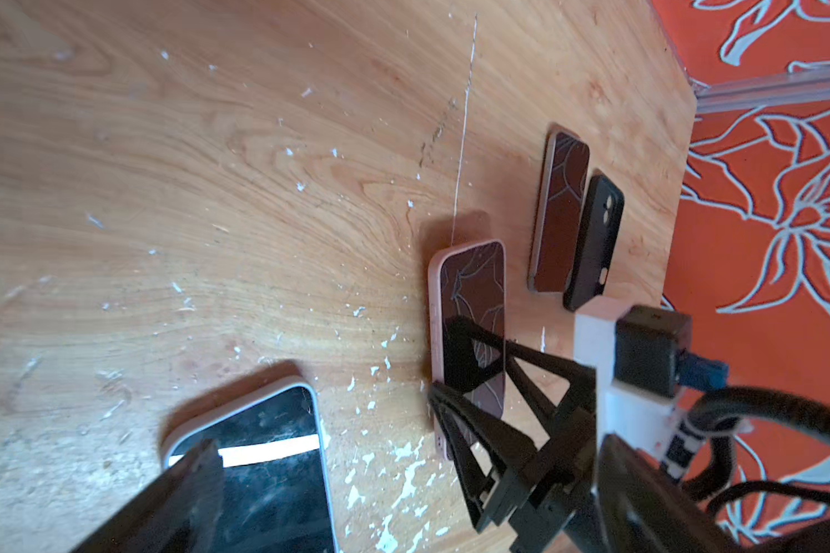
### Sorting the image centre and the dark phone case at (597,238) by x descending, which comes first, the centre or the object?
The object.

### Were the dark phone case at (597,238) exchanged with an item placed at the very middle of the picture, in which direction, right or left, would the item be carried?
Right.

